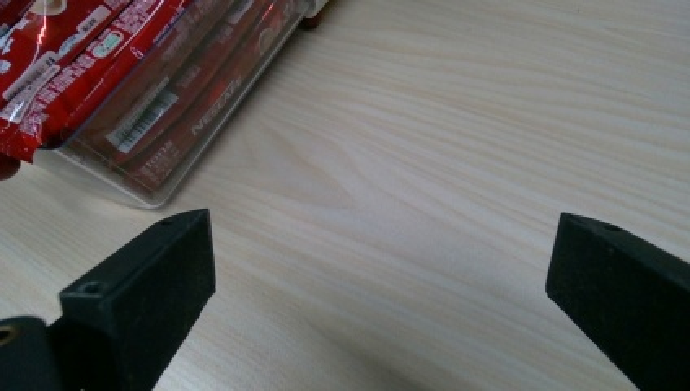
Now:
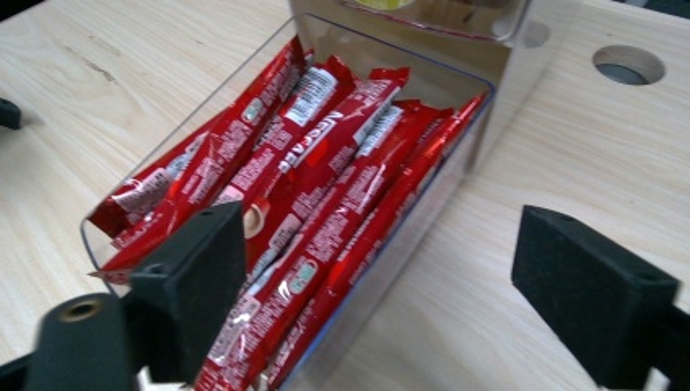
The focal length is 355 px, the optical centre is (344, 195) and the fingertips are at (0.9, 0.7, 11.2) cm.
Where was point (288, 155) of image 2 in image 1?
out of view
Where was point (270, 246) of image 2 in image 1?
[79, 31]
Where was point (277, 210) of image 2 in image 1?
[85, 1]
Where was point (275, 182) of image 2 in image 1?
out of view
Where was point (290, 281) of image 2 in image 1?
[94, 48]
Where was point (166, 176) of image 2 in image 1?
out of view
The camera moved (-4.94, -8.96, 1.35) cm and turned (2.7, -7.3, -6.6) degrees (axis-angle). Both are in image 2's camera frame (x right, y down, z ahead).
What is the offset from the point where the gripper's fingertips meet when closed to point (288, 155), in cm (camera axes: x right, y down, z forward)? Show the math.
In image 1: out of view, so can't triangulate
Depth by eye ≈ 14.9 cm
Right of the camera = (x − centre x) × depth ÷ focal length = (288 − 344) × 14.9 ÷ 355 = -2.4 cm
Down from the camera = (y − centre y) × depth ÷ focal length = (155 − 195) × 14.9 ÷ 355 = -1.7 cm
Offset = (right, down, depth) − fingertips = (-2.4, -1.7, 14.9) − (0.9, 0.7, 11.2) = (-3.3, -2.4, 3.7) cm
If I closed now, would that point be between the fingertips? no
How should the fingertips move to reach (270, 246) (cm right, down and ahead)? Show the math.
In image 1: (79, 31)
Lens distortion: small
Without the rotation = (79, 31) rotated by (-2.7, 7.3, 6.6) degrees = (165, 38)
Disparity in y = 38 − 246 = -208 px
Pixels from centre = 38 − 195 = -157 px
Depth = (focal length × move down − pixels from centre × move ahead) ÷ disparity = (355 × (-8.96) − (-157) × 1.35) ÷ (-208) = (-3180.8 − (-211.95)) ÷ (-208) = -2968.85 ÷ (-208) = 14.3 cm
Right of the camera = (x − centre x) × depth ÷ focal length = (270 − 344) × 14.3 ÷ 355 = -3.0 cm
Down from the camera = (y − centre y) × depth ÷ focal length = (246 − 195) × 14.3 ÷ 355 = 2.1 cm
Offset = (right, down, depth) − fingertips = (-3.0, 2.1, 14.3) − (0.9, 0.7, 11.2) = (-3.9, 1.4, 3.1) cm
If I closed now, would that point be between the fingertips? no
